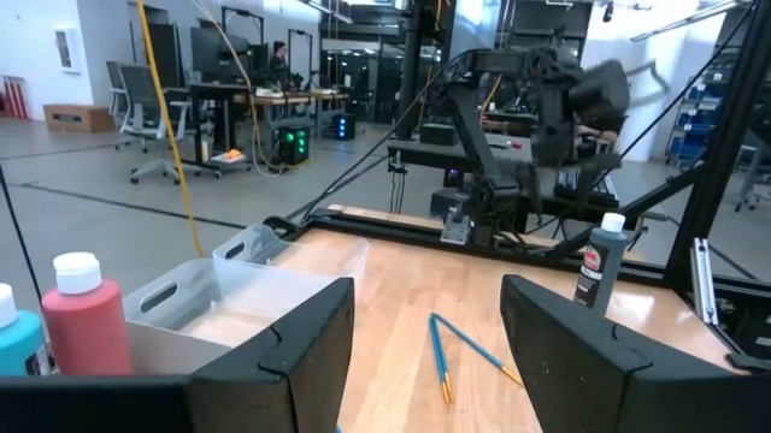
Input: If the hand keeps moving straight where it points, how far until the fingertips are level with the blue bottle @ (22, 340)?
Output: Approximately 117 millimetres.
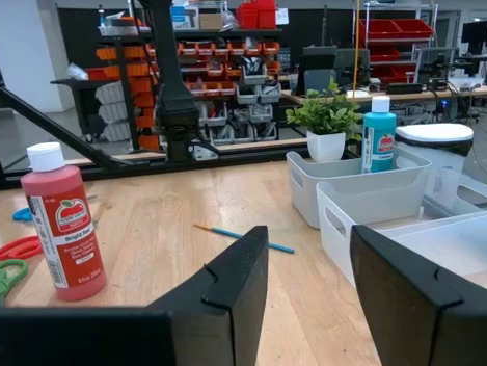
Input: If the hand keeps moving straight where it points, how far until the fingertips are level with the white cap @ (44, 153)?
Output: Approximately 200 millimetres.
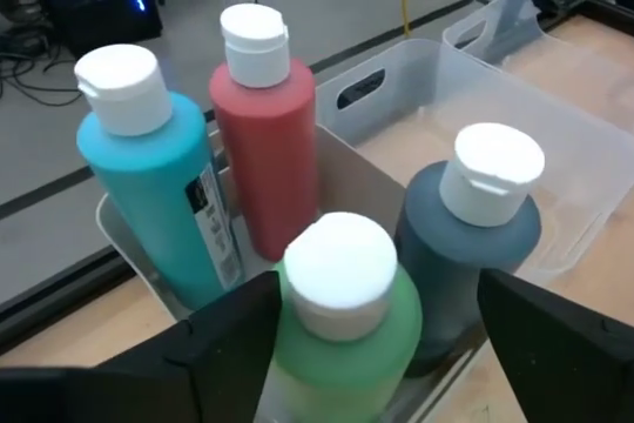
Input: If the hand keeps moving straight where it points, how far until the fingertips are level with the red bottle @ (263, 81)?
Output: Approximately 79 millimetres.
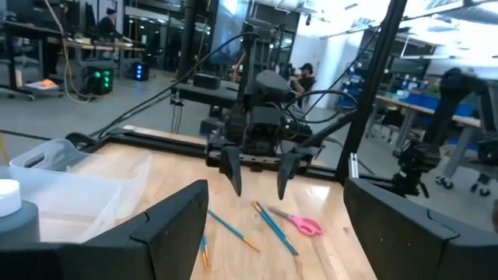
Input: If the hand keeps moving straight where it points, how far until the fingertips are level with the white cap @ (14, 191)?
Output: Approximately 90 millimetres.
